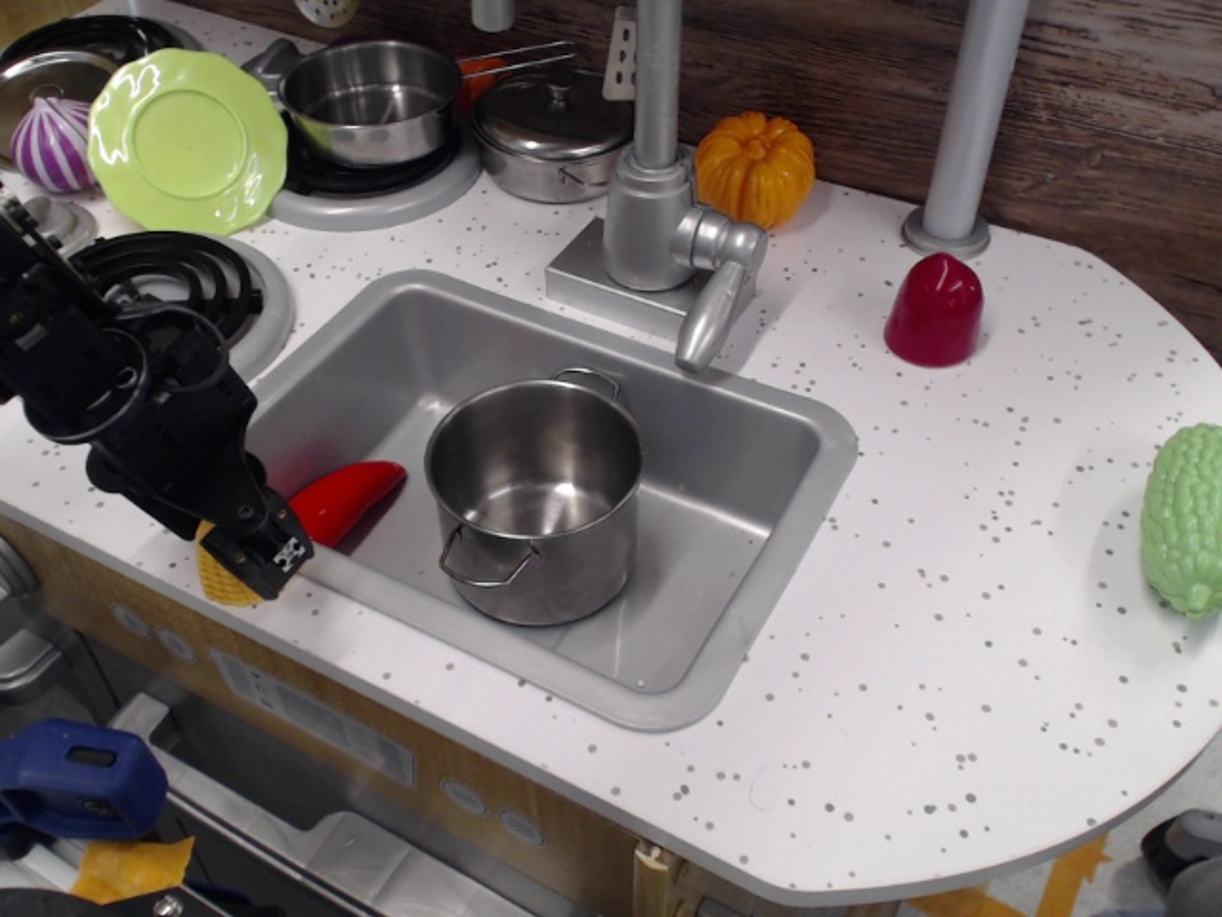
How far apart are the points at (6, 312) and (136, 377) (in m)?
0.039
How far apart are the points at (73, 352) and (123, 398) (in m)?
0.020
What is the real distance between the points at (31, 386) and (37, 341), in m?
0.015
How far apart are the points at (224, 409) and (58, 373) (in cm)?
6.3
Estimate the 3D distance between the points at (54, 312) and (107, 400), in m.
0.035
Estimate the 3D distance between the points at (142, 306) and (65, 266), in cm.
5.0
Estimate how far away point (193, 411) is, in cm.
37.6
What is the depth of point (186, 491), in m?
0.381
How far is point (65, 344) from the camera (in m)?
0.329
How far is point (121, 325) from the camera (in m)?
0.364
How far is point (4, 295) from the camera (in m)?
0.329
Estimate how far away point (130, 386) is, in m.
0.347
